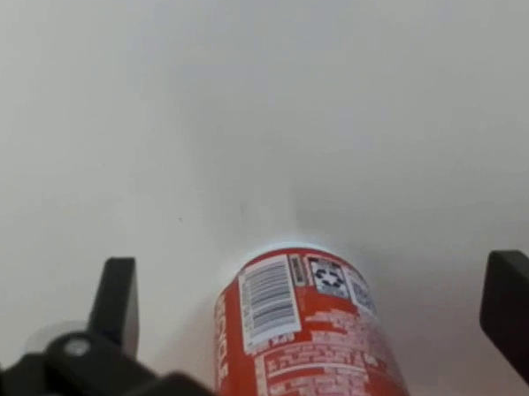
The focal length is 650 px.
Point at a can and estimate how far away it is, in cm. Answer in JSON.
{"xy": [303, 338], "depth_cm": 18.2}
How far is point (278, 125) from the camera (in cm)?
20.7
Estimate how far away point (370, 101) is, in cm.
20.2
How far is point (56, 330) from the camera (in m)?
0.25
